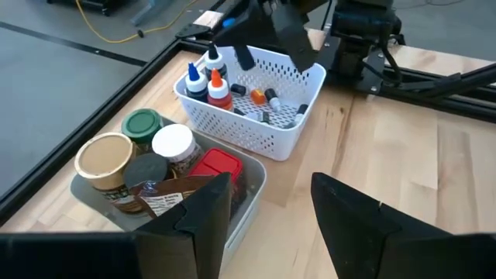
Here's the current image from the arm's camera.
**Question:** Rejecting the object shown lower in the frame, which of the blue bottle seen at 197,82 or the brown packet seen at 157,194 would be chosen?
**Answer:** the blue bottle

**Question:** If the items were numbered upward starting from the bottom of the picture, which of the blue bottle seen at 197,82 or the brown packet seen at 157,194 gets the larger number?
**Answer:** the blue bottle

